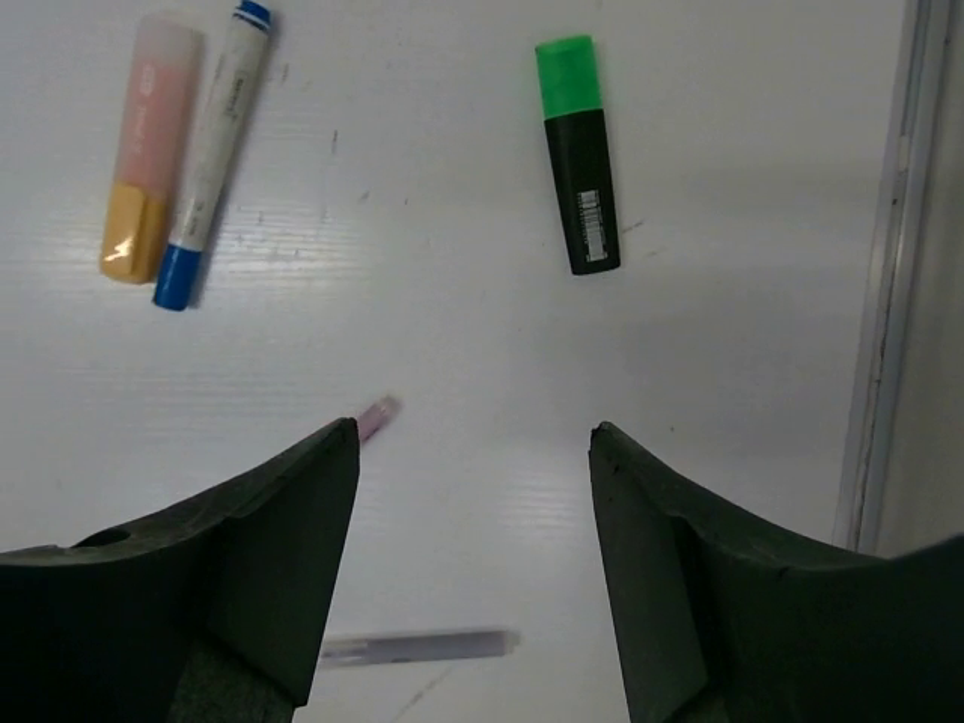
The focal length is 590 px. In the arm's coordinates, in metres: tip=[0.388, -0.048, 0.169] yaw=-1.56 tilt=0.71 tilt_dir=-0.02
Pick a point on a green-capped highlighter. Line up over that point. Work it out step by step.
Green-capped highlighter: pixel (567, 61)
Going straight down, the gripper lands at: (478, 347)
Gap right in the picture ≈ 0.038 m
Gap up in the picture ≈ 0.131 m
Picture right, in the arm's axes = (cos(yaw), sin(yaw)) = (cos(-1.56), sin(-1.56)) = (0.011, -1.000)
Picture up, in the arm's axes = (-sin(yaw), cos(yaw)) = (1.000, 0.011)
Move = gap right · picture right + gap up · picture up = 0.038 · (0.011, -1.000) + 0.131 · (1.000, 0.011) = (0.131, -0.037) m
Target = tip + move = (0.388, -0.048) + (0.131, -0.037) = (0.519, -0.085) m
Distance to move = √(0.131² + (-0.037)²) = 0.136 m
Lined up before moving (within 0.02 m)? 0.136 ≥ 0.02, so no
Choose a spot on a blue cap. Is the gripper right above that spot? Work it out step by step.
Blue cap: pixel (178, 270)
Going straight down, the gripper lands at: (478, 347)
Gap right in the picture ≈ -0.141 m
Gap up in the picture ≈ 0.039 m
Picture right, in the arm's axes = (cos(yaw), sin(yaw)) = (cos(-1.56), sin(-1.56)) = (0.011, -1.000)
Picture up, in the arm's axes = (-sin(yaw), cos(yaw)) = (1.000, 0.011)
Move = gap right · picture right + gap up · picture up = -0.141 · (0.011, -1.000) + 0.039 · (1.000, 0.011) = (0.037, 0.141) m
Target = tip + move = (0.388, -0.048) + (0.037, 0.141) = (0.425, 0.093) m
Distance to move = √(0.037² + 0.141²) = 0.146 m
Lined up (within 0.02 m)? 0.146 ≥ 0.02, so no
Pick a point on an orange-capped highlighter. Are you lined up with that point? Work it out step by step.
Orange-capped highlighter: pixel (161, 83)
Going straight down, the gripper lands at: (478, 347)
Gap right in the picture ≈ -0.145 m
Gap up in the picture ≈ 0.123 m
Picture right, in the arm's axes = (cos(yaw), sin(yaw)) = (cos(-1.56), sin(-1.56)) = (0.011, -1.000)
Picture up, in the arm's axes = (-sin(yaw), cos(yaw)) = (1.000, 0.011)
Move = gap right · picture right + gap up · picture up = -0.145 · (0.011, -1.000) + 0.123 · (1.000, 0.011) = (0.121, 0.146) m
Target = tip + move = (0.388, -0.048) + (0.121, 0.146) = (0.509, 0.098) m
Distance to move = √(0.121² + 0.146²) = 0.190 m
Lined up (within 0.02 m)? 0.190 ≥ 0.02, so no
